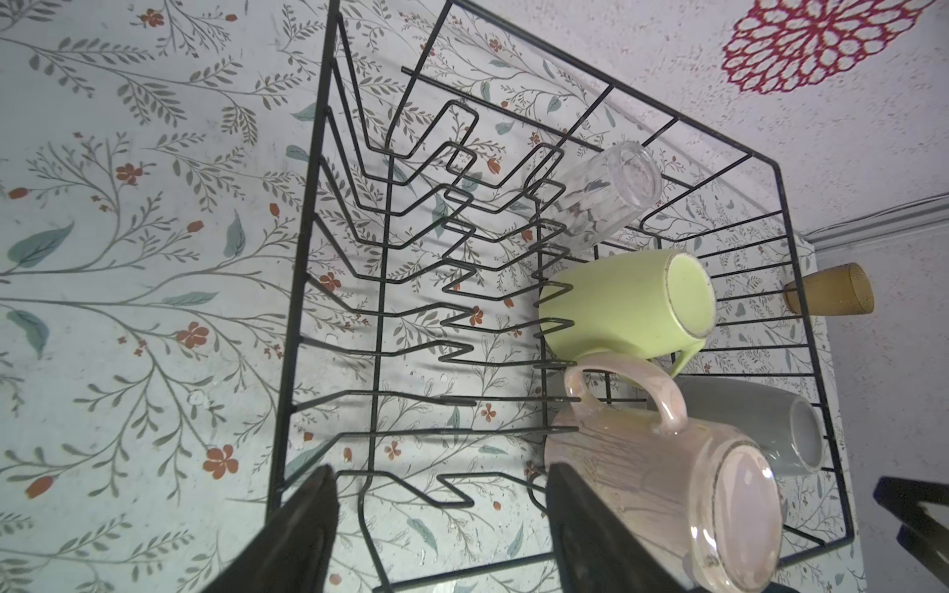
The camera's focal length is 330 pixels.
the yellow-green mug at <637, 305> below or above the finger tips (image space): above
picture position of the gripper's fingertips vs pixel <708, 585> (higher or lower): higher
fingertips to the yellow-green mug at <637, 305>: 187 mm
